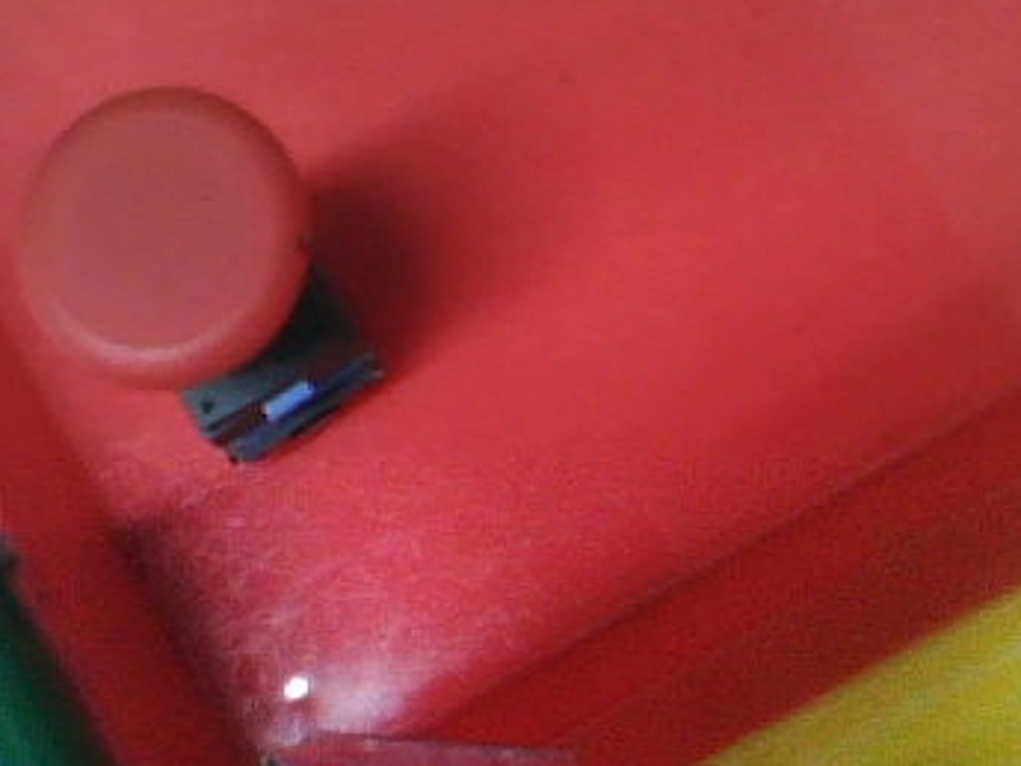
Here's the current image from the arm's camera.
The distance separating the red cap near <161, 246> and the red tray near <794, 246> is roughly 4.6 inches.
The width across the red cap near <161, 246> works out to 1.5 inches.
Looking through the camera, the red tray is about 9.7 inches away.
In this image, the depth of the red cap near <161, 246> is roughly 7.4 inches.
